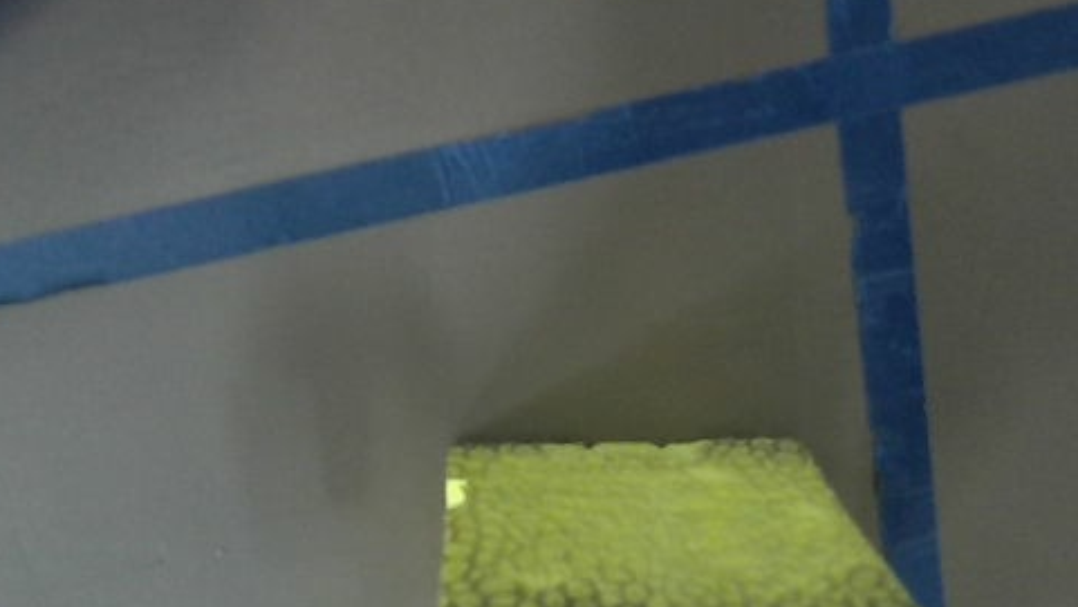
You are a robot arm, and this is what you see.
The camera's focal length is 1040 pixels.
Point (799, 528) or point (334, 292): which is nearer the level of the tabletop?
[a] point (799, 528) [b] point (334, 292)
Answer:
[b]
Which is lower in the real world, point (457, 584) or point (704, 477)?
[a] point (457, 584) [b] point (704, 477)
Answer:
[b]
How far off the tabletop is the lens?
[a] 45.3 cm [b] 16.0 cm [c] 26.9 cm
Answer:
[b]
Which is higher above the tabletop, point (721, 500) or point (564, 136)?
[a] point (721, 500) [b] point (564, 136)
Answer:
[a]
